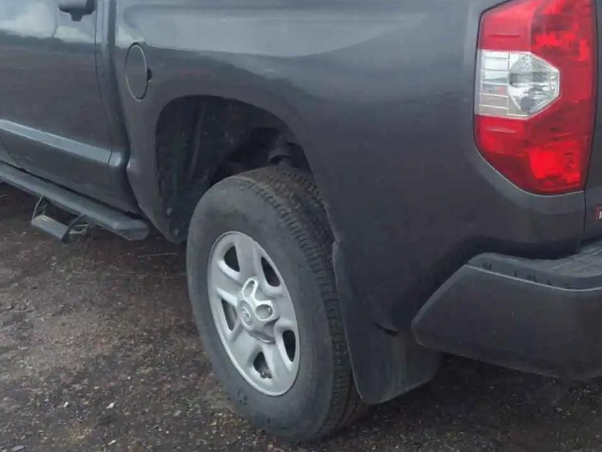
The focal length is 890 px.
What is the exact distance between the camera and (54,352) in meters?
3.79

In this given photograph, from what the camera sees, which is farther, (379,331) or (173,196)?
(173,196)

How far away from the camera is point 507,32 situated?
1.93 metres

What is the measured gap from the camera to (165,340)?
12.4 feet

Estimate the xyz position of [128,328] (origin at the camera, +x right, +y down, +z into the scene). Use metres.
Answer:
(-0.73, 0.43, 3.93)

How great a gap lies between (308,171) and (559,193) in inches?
39.4

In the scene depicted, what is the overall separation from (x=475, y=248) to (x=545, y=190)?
254 mm

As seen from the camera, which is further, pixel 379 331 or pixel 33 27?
pixel 33 27

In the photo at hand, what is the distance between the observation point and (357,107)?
7.37 feet

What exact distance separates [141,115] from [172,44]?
1.17 feet

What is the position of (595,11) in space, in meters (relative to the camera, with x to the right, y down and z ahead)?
(0.66, -0.48, 1.91)

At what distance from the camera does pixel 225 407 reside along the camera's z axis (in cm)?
323

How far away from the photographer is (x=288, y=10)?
2433 mm

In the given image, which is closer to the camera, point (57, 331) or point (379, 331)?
point (379, 331)

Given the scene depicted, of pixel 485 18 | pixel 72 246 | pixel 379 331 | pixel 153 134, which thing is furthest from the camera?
pixel 72 246

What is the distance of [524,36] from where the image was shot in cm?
191

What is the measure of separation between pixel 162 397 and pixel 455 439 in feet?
3.60

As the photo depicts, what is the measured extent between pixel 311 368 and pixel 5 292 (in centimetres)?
234

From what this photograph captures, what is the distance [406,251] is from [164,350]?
66.1 inches

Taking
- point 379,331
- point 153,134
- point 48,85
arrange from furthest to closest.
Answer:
point 48,85 > point 153,134 > point 379,331

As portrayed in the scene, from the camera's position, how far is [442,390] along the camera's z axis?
315cm

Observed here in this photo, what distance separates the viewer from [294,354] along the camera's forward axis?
2.89m

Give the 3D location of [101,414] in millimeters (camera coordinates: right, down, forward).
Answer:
(-695, 656, 3266)
